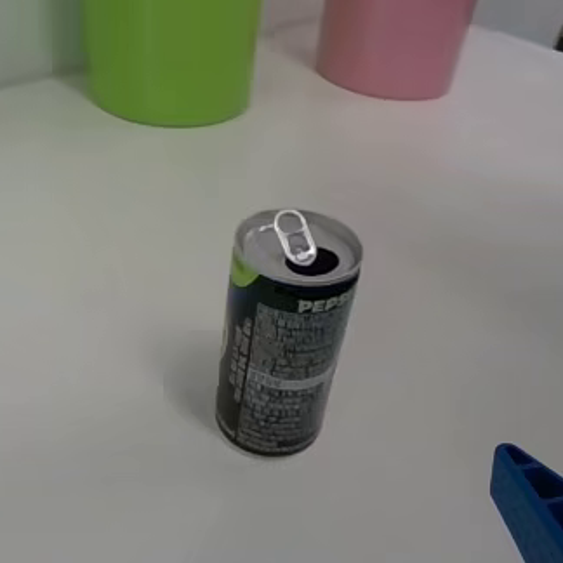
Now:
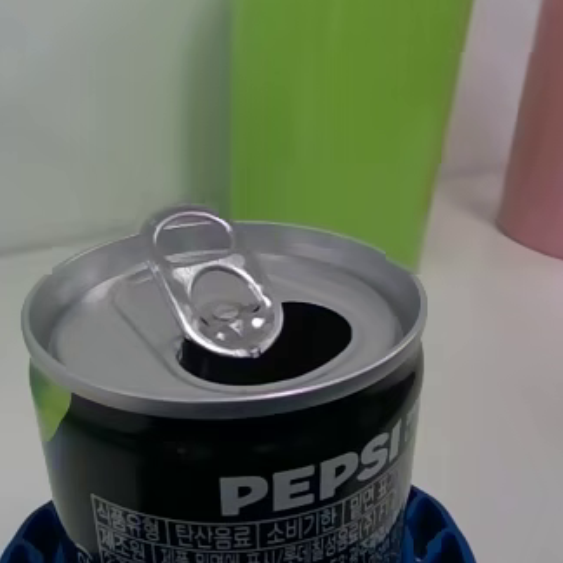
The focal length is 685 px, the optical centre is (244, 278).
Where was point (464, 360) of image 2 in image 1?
[280, 171]
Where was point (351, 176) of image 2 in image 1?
[191, 31]
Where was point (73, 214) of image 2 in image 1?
out of view
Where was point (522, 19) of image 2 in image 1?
out of view
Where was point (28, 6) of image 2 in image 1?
out of view
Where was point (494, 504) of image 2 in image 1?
hidden
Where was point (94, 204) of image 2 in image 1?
out of view
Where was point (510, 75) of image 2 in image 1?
out of view
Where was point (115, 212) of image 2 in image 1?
out of view
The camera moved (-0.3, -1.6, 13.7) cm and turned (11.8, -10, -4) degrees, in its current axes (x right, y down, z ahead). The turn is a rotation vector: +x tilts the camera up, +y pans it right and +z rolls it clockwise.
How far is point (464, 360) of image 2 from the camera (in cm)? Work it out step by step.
Match in image 1: (280, 171)
Lens distortion: small
Corrected for the turn = (280, 171) rotated by (-11.8, 10, 4) degrees = (404, 319)
Disparity in x = 404 - 464 = -60 px
Pixels from centre = 404 - 244 = 160 px
Depth = (focal length * move right - pixels from centre * move ahead) / disparity = (685 * (-0.3) - 160 * 13.7) / (-60) = (-205.5 - 2192) / (-60) = -2397.5 / (-60) = 40.0 cm
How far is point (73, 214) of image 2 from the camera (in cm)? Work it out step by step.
Match in image 1: out of view, so can't triangulate
Depth: about 50.8 cm
